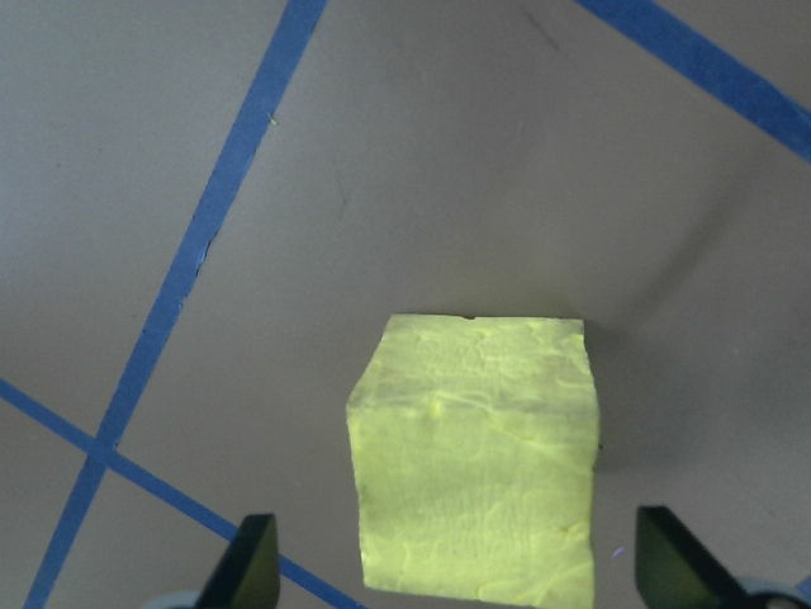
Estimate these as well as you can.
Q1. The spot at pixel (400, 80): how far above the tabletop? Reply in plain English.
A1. It's 0 mm up.

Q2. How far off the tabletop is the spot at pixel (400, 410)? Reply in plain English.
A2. It's 60 mm up.

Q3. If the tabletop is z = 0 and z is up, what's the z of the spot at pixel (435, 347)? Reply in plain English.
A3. It's 25 mm up.

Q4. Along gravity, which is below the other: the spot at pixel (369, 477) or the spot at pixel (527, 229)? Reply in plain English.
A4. It's the spot at pixel (527, 229).

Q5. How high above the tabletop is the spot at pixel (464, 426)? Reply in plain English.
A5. Its height is 61 mm.

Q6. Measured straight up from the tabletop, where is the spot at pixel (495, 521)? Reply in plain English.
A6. Its height is 63 mm.

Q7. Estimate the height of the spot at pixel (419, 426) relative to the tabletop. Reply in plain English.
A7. It's 62 mm up.

